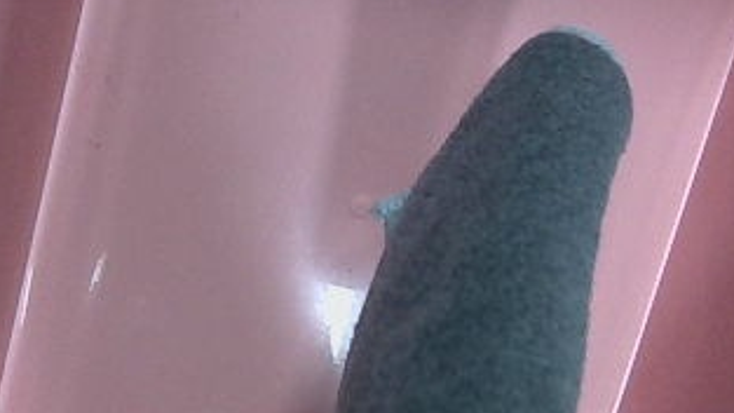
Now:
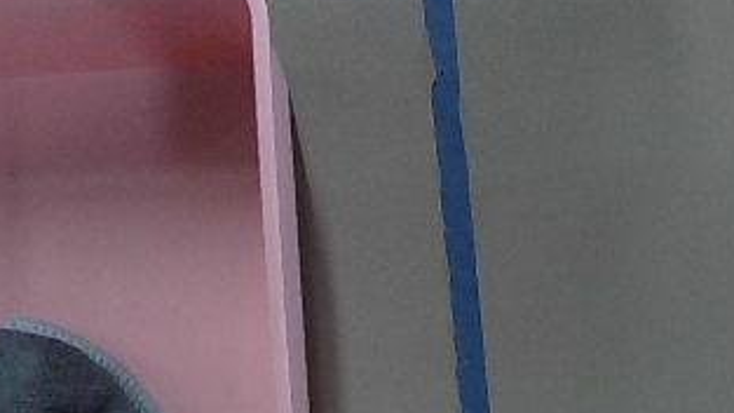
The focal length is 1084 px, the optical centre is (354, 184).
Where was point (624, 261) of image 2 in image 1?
out of view
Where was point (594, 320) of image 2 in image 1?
out of view
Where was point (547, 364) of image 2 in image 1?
out of view
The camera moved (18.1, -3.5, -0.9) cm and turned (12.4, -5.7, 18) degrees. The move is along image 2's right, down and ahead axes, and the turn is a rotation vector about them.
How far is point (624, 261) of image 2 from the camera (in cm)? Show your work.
Same point in image 1: out of view, so can't triangulate
Depth ≈ 37.0 cm
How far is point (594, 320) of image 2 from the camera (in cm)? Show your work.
Same point in image 1: out of view, so can't triangulate
Depth ≈ 37.0 cm
